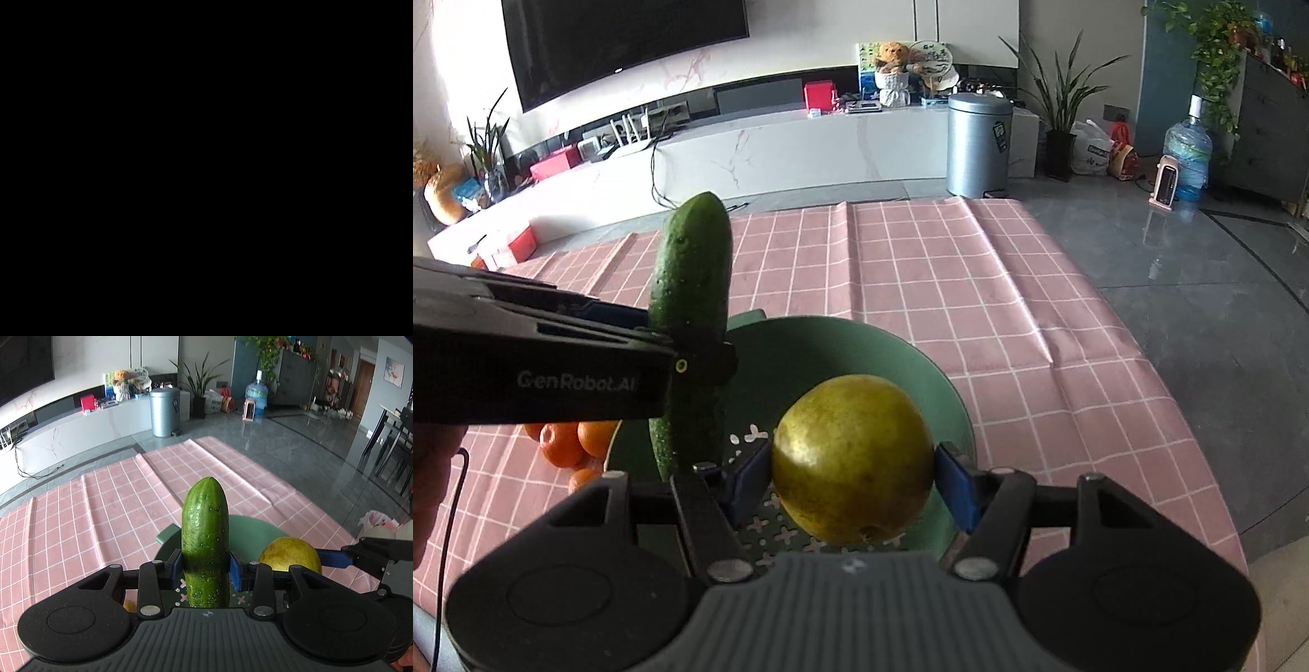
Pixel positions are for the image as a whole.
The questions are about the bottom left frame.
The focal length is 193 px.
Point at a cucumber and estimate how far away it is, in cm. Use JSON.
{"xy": [205, 532], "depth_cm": 12.6}
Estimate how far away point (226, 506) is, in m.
0.13
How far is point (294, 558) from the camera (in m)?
0.15
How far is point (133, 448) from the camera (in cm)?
138.1
